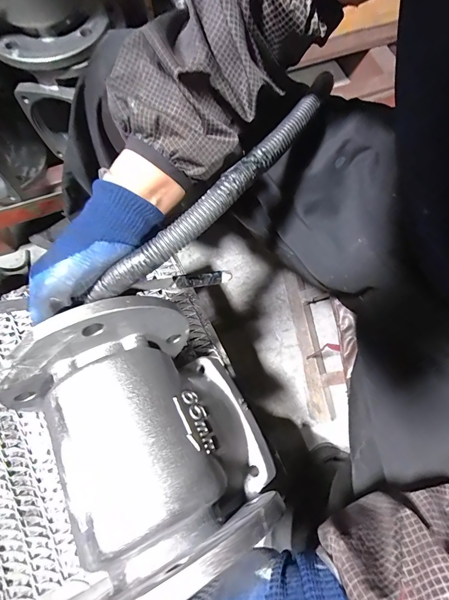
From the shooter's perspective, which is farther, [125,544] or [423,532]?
[125,544]

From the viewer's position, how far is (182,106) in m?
0.249

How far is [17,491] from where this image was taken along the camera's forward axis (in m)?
0.395

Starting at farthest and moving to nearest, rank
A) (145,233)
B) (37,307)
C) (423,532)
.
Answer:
1. (145,233)
2. (37,307)
3. (423,532)

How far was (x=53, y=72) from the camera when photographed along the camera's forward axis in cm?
45.0

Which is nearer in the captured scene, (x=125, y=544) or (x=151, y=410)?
(x=125, y=544)

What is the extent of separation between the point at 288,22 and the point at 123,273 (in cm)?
20.9

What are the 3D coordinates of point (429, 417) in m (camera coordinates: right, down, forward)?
(0.167, 0.096, 0.262)

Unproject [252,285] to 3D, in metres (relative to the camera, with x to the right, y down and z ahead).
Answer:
(0.061, -0.031, 0.705)

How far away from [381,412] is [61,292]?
0.916 feet

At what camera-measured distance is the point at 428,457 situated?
0.248 metres

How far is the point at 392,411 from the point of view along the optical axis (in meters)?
0.274

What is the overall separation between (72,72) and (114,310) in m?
0.418

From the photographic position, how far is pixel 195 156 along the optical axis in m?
0.249

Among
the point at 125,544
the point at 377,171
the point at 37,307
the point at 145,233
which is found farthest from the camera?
the point at 377,171

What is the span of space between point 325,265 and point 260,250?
0.367m

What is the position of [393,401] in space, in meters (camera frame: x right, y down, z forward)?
(0.147, 0.087, 0.279)

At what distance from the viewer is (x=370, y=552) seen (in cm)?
16.9

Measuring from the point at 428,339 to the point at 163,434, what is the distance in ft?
0.780

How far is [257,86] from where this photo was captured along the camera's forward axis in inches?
9.67

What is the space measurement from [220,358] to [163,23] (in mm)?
360

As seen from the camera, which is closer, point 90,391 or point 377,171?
point 90,391

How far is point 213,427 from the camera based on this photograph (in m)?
0.284
